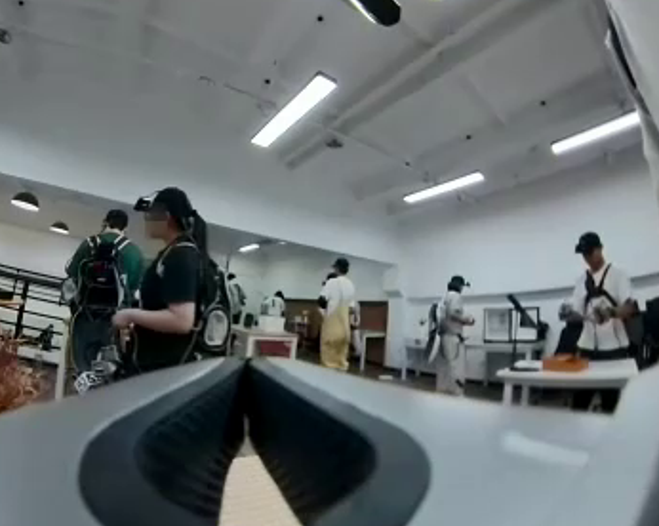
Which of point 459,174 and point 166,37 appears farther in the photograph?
point 459,174

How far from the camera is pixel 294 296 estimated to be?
19.050 feet

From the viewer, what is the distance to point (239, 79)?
2.829 m

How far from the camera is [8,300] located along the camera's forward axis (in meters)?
1.515

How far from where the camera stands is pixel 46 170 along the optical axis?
2.107 meters

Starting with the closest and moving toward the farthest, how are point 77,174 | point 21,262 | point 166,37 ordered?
point 166,37, point 77,174, point 21,262

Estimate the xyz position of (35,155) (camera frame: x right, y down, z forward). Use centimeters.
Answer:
(-331.8, -116.7, 200.3)

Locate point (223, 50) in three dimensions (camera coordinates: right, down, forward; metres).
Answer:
(-0.988, -2.241, 2.368)

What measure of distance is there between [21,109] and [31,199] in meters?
1.625

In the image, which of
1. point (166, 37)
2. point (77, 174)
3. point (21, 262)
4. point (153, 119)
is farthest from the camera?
point (21, 262)

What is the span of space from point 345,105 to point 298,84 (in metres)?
0.656

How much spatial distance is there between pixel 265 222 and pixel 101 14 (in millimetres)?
3322

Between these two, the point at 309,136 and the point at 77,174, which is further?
the point at 309,136

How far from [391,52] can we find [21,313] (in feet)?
15.572

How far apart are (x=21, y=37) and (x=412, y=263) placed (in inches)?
275.03

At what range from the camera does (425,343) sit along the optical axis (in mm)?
4982

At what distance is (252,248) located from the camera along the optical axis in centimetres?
536.3

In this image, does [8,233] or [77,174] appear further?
[8,233]

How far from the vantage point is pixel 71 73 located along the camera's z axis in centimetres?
210.1

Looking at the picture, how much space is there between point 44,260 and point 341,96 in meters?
6.156

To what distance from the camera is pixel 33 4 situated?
1096mm

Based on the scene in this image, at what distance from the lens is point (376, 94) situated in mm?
2845

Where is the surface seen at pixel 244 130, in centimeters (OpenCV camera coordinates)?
(-114.6, -190.6, 371.0)
